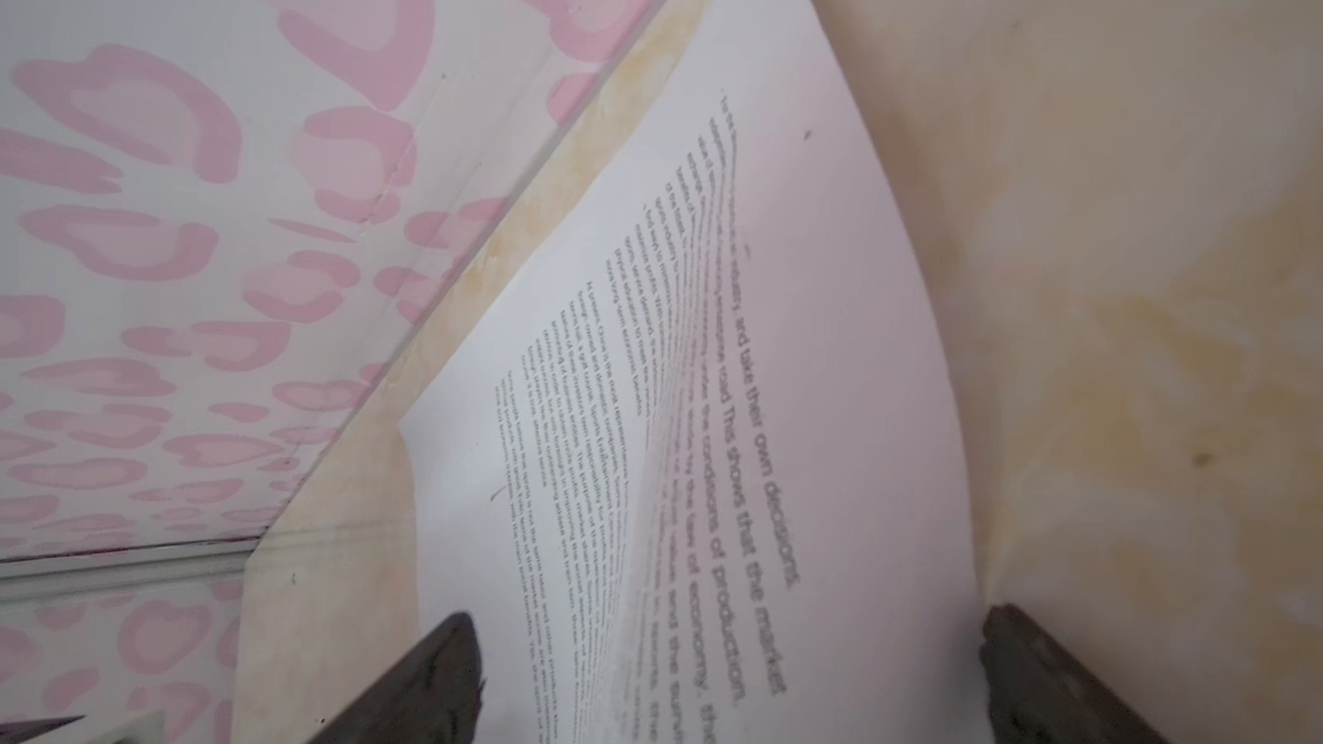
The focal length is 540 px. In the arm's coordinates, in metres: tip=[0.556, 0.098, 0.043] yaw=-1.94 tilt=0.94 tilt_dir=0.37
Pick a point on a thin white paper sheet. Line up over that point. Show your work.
Thin white paper sheet: at (679, 431)
Spot straight below the gripper: (828, 601)
Gap right in the picture ≈ -0.049 m
Gap up in the picture ≈ 0.036 m
Picture right, in the arm's axes = (cos(yaw), sin(yaw)) = (cos(-1.94), sin(-1.94)) = (-0.361, -0.933)
Picture up, in the arm's axes = (-sin(yaw), cos(yaw)) = (0.933, -0.361)
Move = gap right × picture right + gap up × picture up = -0.049 × (-0.361, -0.933) + 0.036 × (0.933, -0.361) = (0.051, 0.033) m
Target = tip + move = (0.556, 0.098) + (0.051, 0.033) = (0.607, 0.131) m
Distance to move = √(0.051² + 0.033²) = 0.061 m
Already lined up (within 0.02 m)? 0.061 ≥ 0.02, so no
